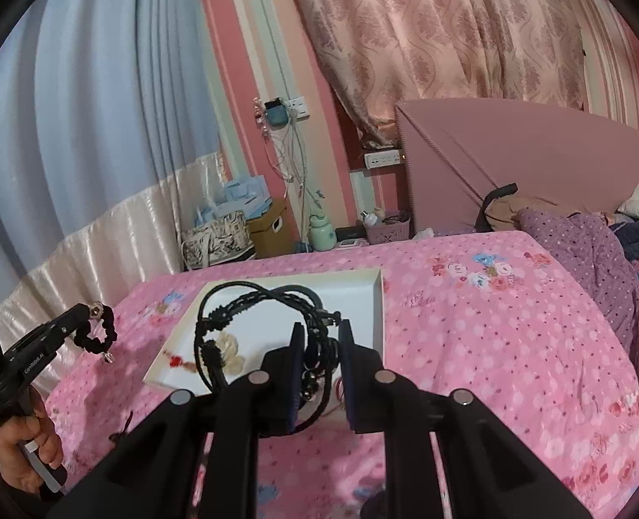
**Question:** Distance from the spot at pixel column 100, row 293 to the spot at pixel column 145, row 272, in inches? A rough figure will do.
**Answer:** I get 7 inches.

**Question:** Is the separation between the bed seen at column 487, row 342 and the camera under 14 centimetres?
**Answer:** nope

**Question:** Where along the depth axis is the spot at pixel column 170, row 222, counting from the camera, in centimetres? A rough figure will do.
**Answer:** I'd say 69 centimetres.

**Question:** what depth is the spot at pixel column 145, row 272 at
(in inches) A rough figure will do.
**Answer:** Its depth is about 26 inches.

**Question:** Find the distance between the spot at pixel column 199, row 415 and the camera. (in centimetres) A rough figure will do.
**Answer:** Roughly 6 centimetres.

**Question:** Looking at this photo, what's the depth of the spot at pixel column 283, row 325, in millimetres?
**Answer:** The spot at pixel column 283, row 325 sits about 377 millimetres away.

